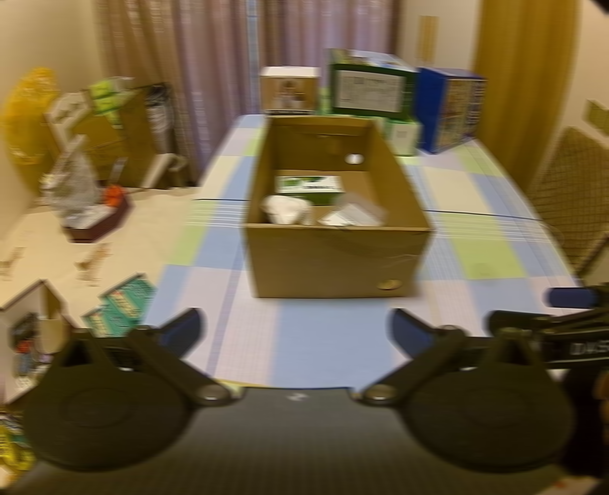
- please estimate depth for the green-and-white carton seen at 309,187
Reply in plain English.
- Roughly 0.516 meters.
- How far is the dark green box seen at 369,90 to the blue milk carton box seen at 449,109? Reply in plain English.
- I get 0.236 meters.
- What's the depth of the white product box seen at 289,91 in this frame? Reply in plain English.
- Its depth is about 0.616 meters.
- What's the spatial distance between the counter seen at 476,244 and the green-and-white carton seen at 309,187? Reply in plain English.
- Just about 0.336 meters.
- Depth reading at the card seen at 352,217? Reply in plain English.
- Roughly 0.466 meters from the viewpoint.
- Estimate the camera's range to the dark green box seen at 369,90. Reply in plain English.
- I'd say 0.572 meters.
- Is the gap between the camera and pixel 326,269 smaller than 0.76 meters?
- Yes
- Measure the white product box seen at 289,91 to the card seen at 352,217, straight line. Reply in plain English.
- Around 0.369 meters, point to point.
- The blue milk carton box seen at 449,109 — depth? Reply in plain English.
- Roughly 0.609 meters.
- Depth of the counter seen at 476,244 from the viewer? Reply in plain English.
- Somewhere near 0.460 meters.
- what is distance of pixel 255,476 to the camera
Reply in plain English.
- Its depth is about 0.036 meters.
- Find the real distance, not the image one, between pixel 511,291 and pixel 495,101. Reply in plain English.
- Just about 0.746 meters.
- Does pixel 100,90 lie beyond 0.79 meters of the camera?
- Yes
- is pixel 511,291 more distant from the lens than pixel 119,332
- No
